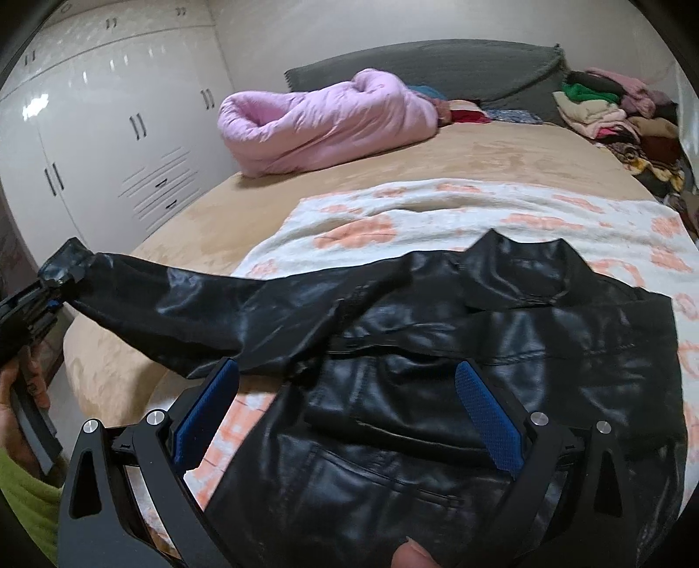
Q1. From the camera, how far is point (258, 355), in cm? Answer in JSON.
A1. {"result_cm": 27.1}

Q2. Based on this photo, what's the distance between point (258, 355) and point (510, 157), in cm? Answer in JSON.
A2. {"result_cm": 87.4}

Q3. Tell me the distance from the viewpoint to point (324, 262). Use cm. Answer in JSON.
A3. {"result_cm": 41.0}

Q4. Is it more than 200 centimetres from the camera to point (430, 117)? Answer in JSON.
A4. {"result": false}

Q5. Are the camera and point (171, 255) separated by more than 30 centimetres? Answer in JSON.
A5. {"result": true}

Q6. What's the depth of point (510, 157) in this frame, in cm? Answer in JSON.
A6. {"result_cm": 66.4}

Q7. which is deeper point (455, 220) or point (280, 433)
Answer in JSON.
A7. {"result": "point (455, 220)"}

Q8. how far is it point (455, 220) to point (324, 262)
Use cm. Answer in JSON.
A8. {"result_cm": 22.8}

